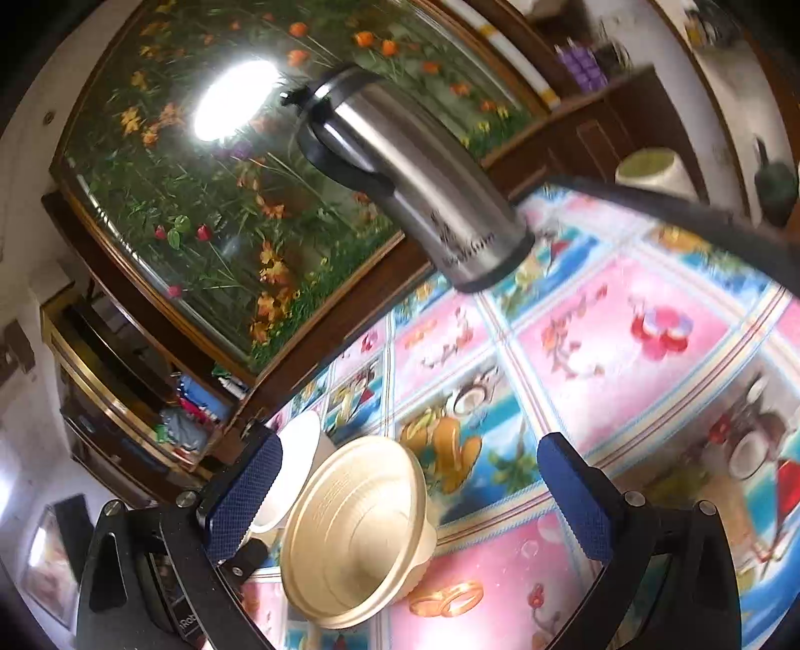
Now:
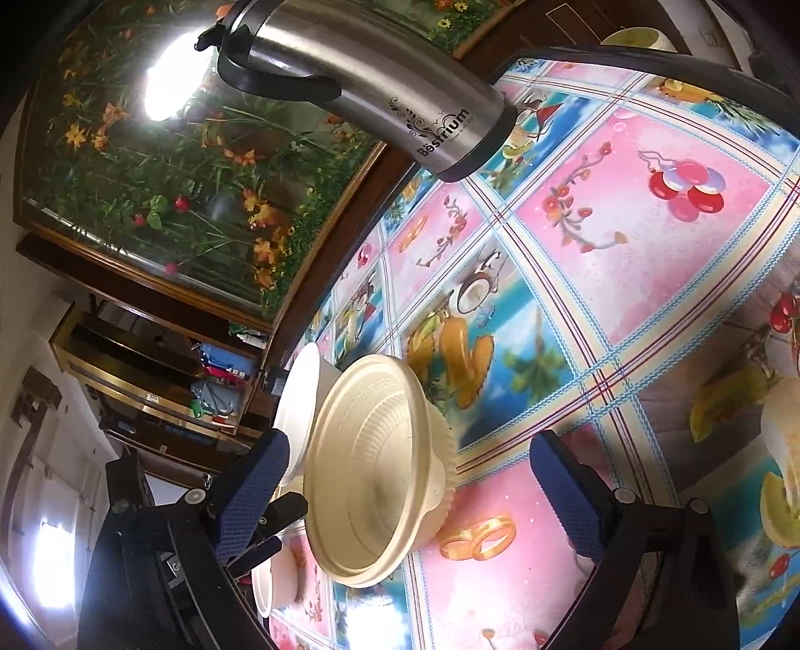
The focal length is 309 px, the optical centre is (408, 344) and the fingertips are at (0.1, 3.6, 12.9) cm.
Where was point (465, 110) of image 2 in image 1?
[492, 233]
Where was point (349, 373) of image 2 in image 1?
[349, 447]
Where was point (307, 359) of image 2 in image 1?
[305, 424]
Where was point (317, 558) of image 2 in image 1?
[291, 598]
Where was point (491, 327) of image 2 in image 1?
[481, 430]
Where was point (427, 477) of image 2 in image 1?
[420, 536]
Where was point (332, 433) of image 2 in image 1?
[319, 498]
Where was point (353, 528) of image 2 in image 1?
[326, 582]
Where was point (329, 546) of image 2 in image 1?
[303, 591]
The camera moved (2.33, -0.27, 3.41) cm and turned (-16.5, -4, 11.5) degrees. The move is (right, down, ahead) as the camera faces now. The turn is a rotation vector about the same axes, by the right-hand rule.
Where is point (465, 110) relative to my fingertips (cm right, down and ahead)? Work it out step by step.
In image 1: (492, 233)
Lens distortion: too large to triangulate
Depth by eye ~ 21.8 cm
Right of the camera ~ 5.2 cm
Down from the camera ~ -21.3 cm
From the fingertips = (right, down, depth) - fingertips = (5.2, -21.3, 21.8) - (0.1, 3.6, 12.9) = (5.1, -24.9, 8.9) cm
If I closed now, would that point be between the fingertips? no
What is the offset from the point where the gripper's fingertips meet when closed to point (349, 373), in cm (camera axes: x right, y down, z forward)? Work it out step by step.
In image 1: (349, 447)
Lens distortion: small
Without the rotation = (349, 447) rotated by (16.5, 4, -11.5) degrees = (385, 361)
Disparity in x = 385 - 349 = 36 px
Pixels from centre = 385 - 408 = -23 px
Depth = (focal length * move right - pixels from centre * move ahead) / disparity = (309 * 2.33 - (-23) * 3.41) / 36 = (719.97 - (-78.43)) / 36 = 798.4 / 36 = 22.2 cm
Right of the camera = (x - centre x) * depth / focal length = (349 - 408) * 22.2 / 309 = -4.2 cm
Down from the camera = (y - centre y) * depth / focal length = (373 - 344) * 22.2 / 309 = 2.1 cm
From the fingertips = (right, down, depth) - fingertips = (-4.2, 2.1, 22.2) - (0.1, 3.6, 12.9) = (-4.3, -1.5, 9.3) cm
If I closed now, would that point be between the fingertips? no
